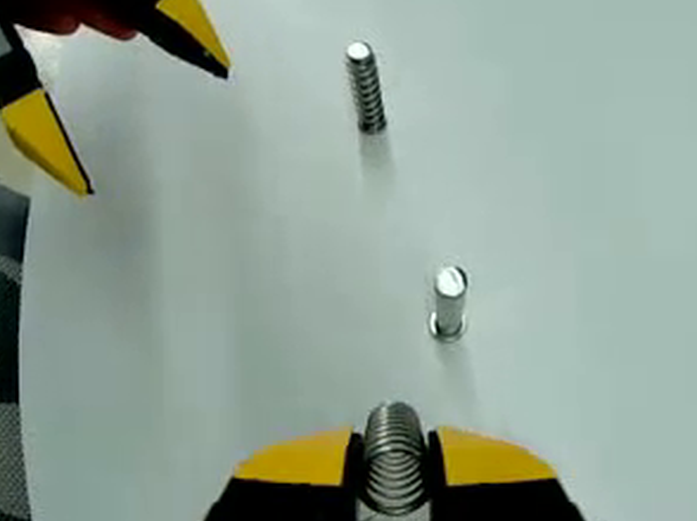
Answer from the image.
What's the depth to the surface at (219, 370)? Answer in a sentence.
=> It's 23.2 cm away.
Depth reading at the surface at (484, 20)? Tell me briefly.
=> Estimated at 29.7 cm.
quick q: the surface at (404, 254) under 40 cm from the cam? (Y/N)
=> Y
how far away is the surface at (304, 238) from the camera in this shot
Tell me briefly.
=> Around 25.3 cm.
Could you work out the distance between the surface at (404, 254) and the surface at (219, 370)? Tell me briefly.
=> About 10.6 cm, straight-line.
From this vantage point, how far off is the surface at (148, 363)? Tell me briefly.
=> Looks like 23.8 cm.
Does the surface at (487, 332) fall at a range of less than 10 cm from the camera? (Y/N)
=> N
So is the surface at (686, 377) further from the camera than 10 cm, would you say? (Y/N)
=> Y
